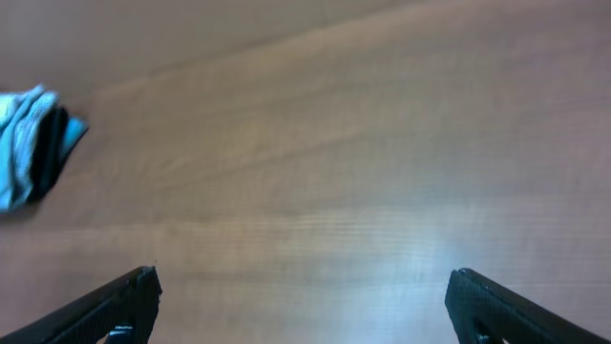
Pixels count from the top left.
Depth-wise, the spot at [139, 86] exceeds the spot at [198, 119] by 12.7 cm.
The Euclidean distance from the spot at [123, 184] to the spot at [101, 282] measures 17.2 cm.
The range from the camera to the spot at [262, 85] is 55.8 cm.
By my estimate, the spot at [73, 112] is 75.0 cm from the camera.
